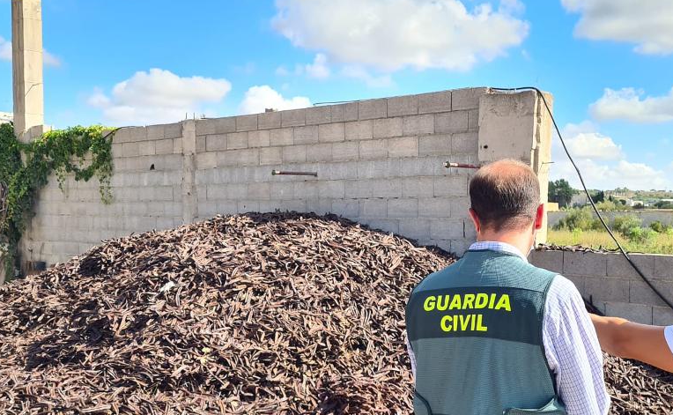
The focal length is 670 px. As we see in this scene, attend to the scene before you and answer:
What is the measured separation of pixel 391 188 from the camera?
714 centimetres

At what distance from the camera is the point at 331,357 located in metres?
4.60

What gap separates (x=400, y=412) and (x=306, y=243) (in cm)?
235

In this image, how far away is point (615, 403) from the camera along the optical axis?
461 cm

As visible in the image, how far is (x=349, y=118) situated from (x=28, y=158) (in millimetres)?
7466

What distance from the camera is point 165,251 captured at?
623 cm

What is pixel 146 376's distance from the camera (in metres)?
4.25

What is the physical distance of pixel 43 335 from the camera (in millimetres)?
5477

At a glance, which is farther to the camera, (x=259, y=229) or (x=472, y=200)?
(x=259, y=229)

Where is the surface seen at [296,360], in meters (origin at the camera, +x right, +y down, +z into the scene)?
(-0.26, 1.02, 4.51)

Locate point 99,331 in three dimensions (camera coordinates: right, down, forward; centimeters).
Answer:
(-173, 91, 503)

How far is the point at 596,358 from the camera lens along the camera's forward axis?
5.98ft

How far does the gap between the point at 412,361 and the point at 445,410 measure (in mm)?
201

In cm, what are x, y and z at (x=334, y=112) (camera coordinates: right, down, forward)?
(-2, -108, 759)

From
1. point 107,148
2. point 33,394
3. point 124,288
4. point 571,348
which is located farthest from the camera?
point 107,148

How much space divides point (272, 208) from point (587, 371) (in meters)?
6.69

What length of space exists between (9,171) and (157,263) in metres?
8.04

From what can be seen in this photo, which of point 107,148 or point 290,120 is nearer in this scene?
point 290,120

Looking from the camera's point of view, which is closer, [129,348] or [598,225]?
[129,348]

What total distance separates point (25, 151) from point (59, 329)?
8035 mm

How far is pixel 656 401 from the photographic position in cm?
486

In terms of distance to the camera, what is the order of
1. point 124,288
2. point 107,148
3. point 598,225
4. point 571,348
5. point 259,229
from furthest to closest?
1. point 598,225
2. point 107,148
3. point 259,229
4. point 124,288
5. point 571,348

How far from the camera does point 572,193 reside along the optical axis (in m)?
36.2
